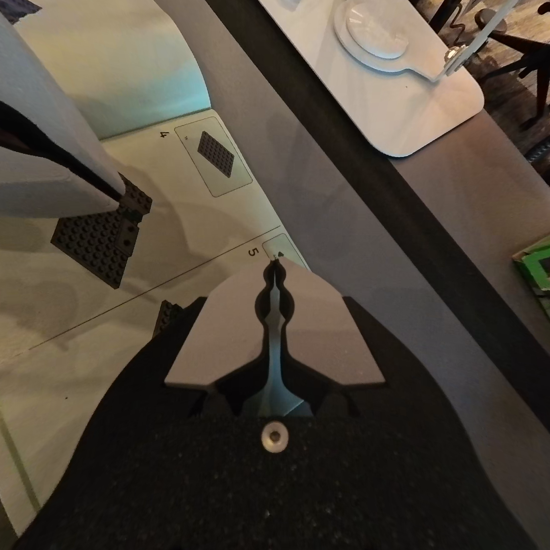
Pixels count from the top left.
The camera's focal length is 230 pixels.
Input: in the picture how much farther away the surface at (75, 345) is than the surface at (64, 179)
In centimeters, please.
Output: approx. 4.6cm
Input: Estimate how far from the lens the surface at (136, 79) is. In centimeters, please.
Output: approx. 14.0cm
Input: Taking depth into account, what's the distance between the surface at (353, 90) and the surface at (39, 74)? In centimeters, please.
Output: approx. 21.7cm
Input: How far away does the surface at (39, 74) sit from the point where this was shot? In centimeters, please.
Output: approx. 6.5cm
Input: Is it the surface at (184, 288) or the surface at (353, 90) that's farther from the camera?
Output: the surface at (353, 90)
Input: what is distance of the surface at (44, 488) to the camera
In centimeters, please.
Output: approx. 10.2cm
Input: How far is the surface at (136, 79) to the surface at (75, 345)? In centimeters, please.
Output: approx. 15.7cm
